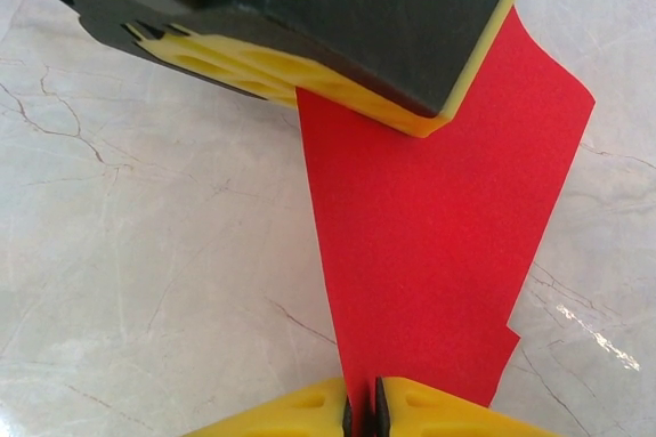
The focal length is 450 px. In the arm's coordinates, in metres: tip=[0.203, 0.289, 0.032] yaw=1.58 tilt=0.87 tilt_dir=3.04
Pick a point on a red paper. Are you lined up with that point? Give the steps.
Red paper: at (434, 242)
Spot straight below the gripper: (354, 404)
Offset right in the picture ≈ 0.022 m
Offset up in the picture ≈ 0.044 m
Picture right, in the arm's axes = (cos(yaw), sin(yaw)) = (cos(1.58), sin(1.58)) = (-0.009, 1.000)
Picture up, in the arm's axes = (-sin(yaw), cos(yaw)) = (-1.000, -0.009)
Move = offset right × picture right + offset up × picture up = 0.022 × (-0.009, 1.000) + 0.044 × (-1.000, -0.009) = (-0.044, 0.022) m
Goal = tip + move = (0.203, 0.289) + (-0.044, 0.022) = (0.159, 0.311) m
Length of the move = √((-0.044)² + 0.022²) = 0.049 m
Lined up (within 0.02 m)? 0.049 ≥ 0.02, so no
